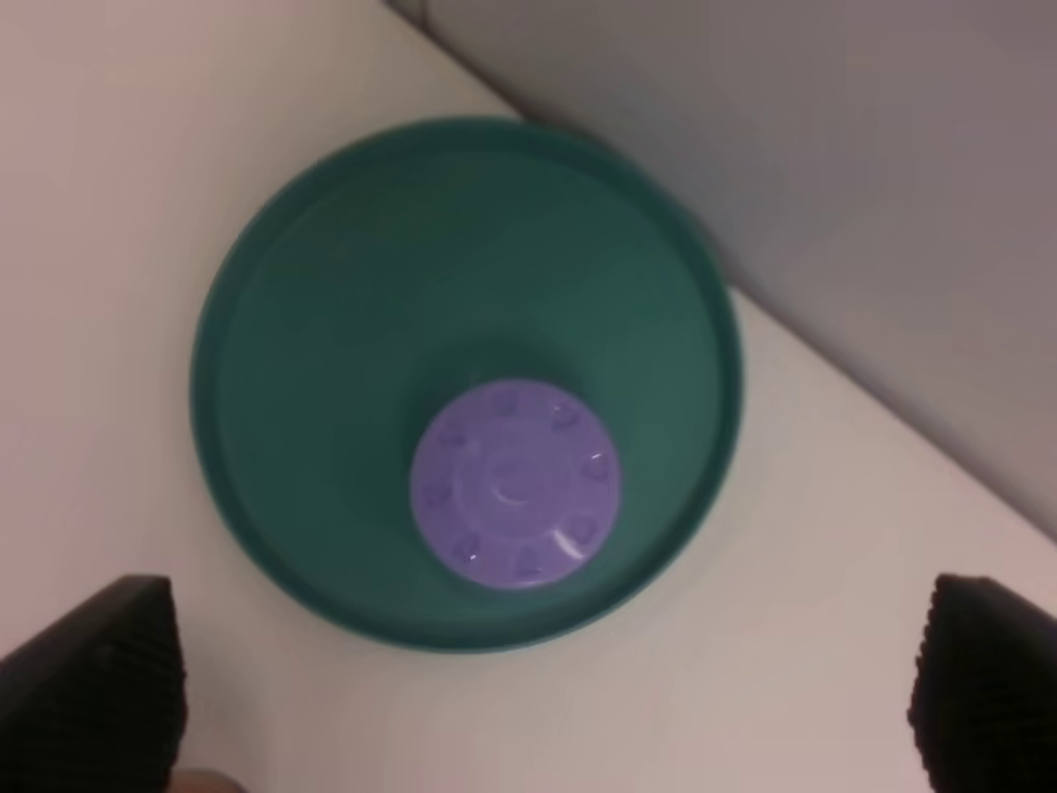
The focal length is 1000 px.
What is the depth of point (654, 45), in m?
0.360
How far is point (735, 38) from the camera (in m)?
0.327
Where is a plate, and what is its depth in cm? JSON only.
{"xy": [316, 331], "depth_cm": 42.1}
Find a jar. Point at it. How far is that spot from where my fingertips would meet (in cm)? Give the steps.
Where the fingertips would meet: pixel (552, 648), depth ~ 12.0 cm
Jar: pixel (514, 483), depth ~ 38.2 cm
Ahead = object depth - fingertip depth = 38.2 - 12.0 = 26.2 cm
Right of the fingertips ~ -0.9 cm
Down from the fingertips ~ 0.3 cm
Straight-line distance = sqrt(ahead**2 + right**2 + down**2) = sqrt(26.2**2 + (-0.9)**2 + 0.3**2) = 26.2 cm
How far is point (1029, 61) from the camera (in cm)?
25.5
